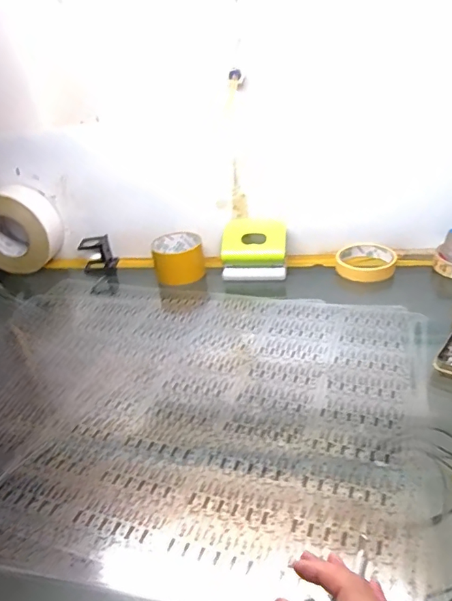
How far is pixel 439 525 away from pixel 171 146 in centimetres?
78.9

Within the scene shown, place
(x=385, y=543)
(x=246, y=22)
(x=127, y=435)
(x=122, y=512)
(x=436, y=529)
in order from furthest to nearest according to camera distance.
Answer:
1. (x=246, y=22)
2. (x=436, y=529)
3. (x=127, y=435)
4. (x=122, y=512)
5. (x=385, y=543)

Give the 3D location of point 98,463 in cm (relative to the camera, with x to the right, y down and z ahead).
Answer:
(-12.4, 15.9, 44.5)

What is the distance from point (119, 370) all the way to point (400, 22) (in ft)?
2.577

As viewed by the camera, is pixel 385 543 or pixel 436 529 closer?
pixel 385 543

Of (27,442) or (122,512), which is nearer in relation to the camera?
(122,512)

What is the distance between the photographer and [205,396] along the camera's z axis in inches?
20.08

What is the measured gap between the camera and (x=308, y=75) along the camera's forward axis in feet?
2.880

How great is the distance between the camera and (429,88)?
907 mm

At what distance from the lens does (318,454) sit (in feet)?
1.401

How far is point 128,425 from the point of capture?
1.579 ft

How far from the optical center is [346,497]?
384mm

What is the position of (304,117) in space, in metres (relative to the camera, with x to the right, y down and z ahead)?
(0.151, -0.350, 0.912)

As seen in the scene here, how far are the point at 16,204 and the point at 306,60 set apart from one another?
0.576 meters

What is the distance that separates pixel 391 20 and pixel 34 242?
2.453 feet

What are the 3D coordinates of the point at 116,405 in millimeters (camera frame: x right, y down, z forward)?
(-122, 118, 513)

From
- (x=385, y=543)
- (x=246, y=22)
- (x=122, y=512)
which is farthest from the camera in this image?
(x=246, y=22)

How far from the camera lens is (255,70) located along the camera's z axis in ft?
2.797

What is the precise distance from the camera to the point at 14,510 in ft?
1.339

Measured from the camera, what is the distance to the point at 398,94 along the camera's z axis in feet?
2.999

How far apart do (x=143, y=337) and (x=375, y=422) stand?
31.9cm

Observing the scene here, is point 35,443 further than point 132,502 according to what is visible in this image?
Yes

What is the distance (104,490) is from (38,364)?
24.4 cm
